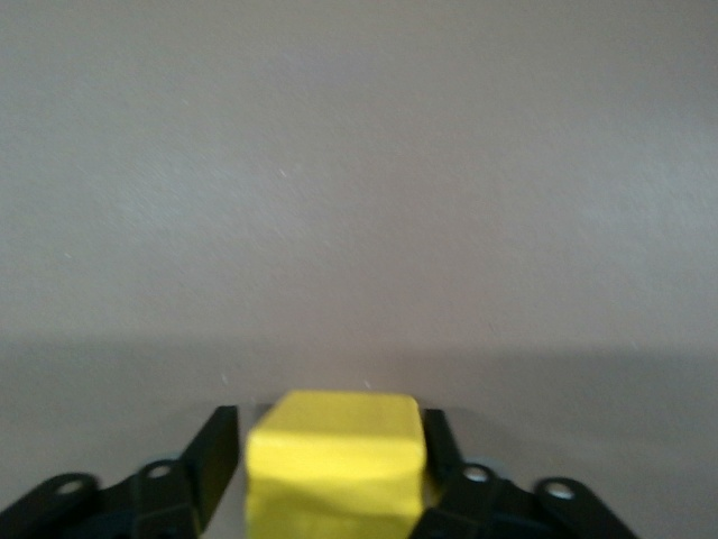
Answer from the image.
- Current distance from fingertips to the yellow block near [338, 459]?
Options: 36 mm | 51 mm | 25 mm
- 51 mm
